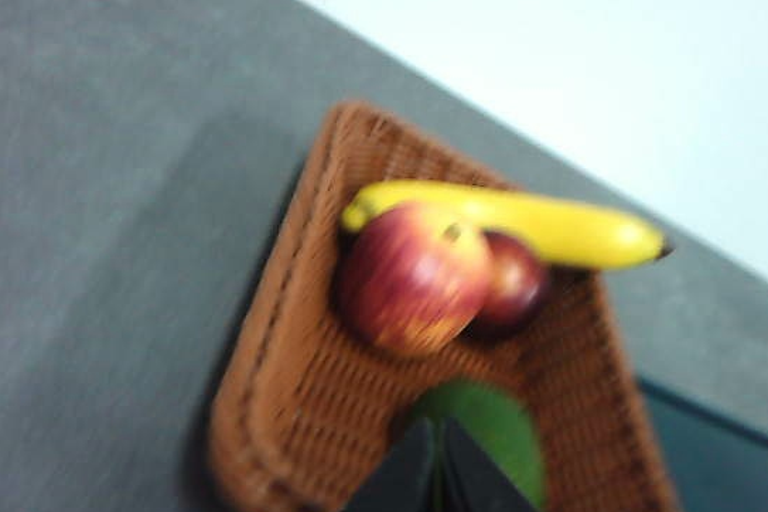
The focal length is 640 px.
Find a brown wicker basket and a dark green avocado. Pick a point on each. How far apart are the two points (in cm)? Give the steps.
Brown wicker basket: pixel (293, 409), depth ≈ 27.0 cm
Dark green avocado: pixel (491, 430), depth ≈ 24.9 cm
Difference in the image plane ≈ 8.2 cm
Depth difference = 27.0 − 24.9 = 2.1 cm
Distance = √(difference in the image plane² + depth difference²) = √(8.2² + 2.1²) = 8.5 cm
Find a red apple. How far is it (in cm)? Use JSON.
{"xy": [413, 276], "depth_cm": 28.9}
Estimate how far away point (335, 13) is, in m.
0.67
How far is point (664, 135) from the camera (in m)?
0.76
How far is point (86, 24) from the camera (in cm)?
40.5
